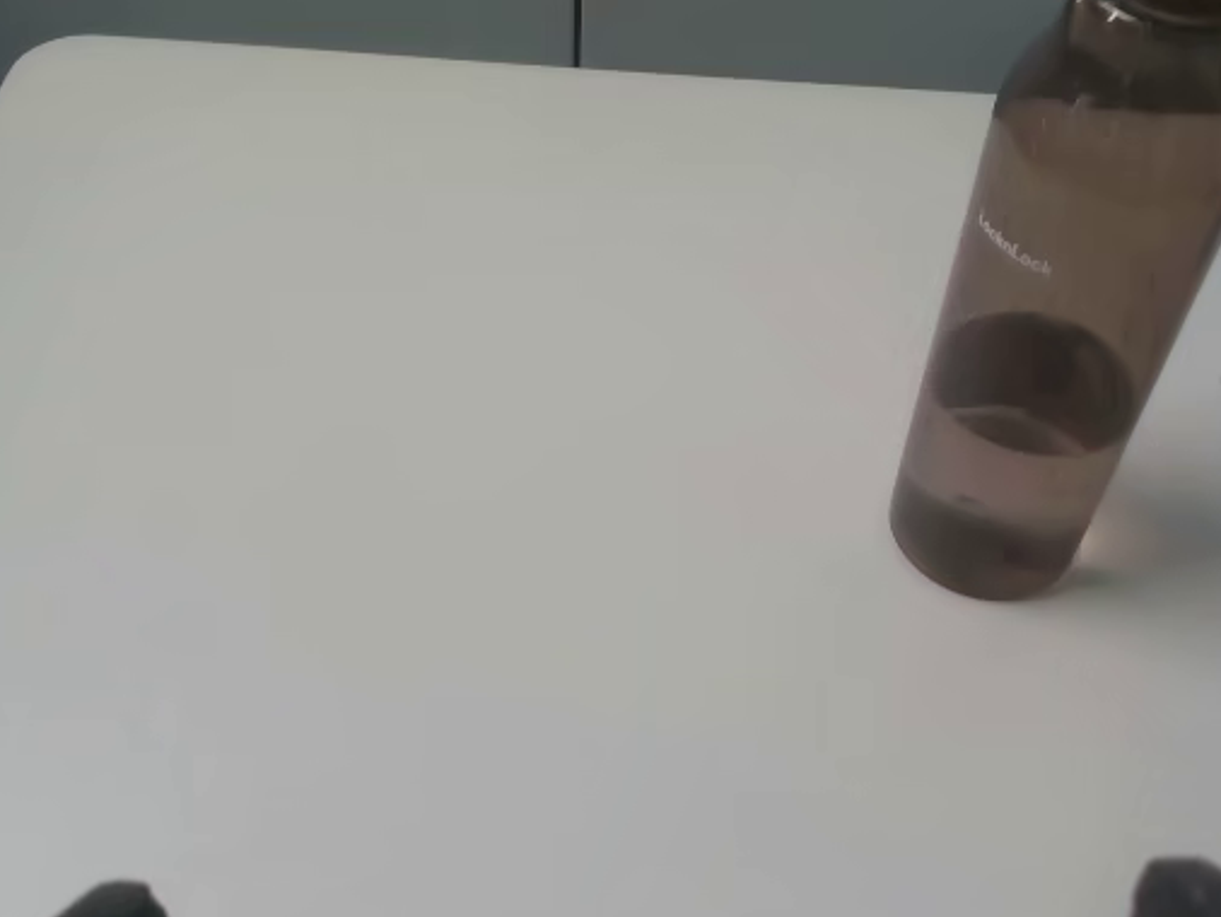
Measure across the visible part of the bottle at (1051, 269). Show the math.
Physical size ≈ 6.0 cm
Opposite edges: (958, 243), (1188, 309)
Size in the image = √((1188 - 958)² + (309 - 243)²) = 239 px
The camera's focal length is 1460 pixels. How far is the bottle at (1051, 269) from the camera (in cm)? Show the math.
Distance from the camera = focal length · physical size / size in the image = 1460 · 6.0 / 239 = 36.7 cm
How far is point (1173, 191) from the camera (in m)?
0.347
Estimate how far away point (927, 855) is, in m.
0.404
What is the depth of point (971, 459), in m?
0.426
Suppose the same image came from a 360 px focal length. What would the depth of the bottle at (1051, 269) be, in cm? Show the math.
Distance from the camera = focal length · physical size / size in the image = 360 · 6.0 / 239 = 9.0 cm
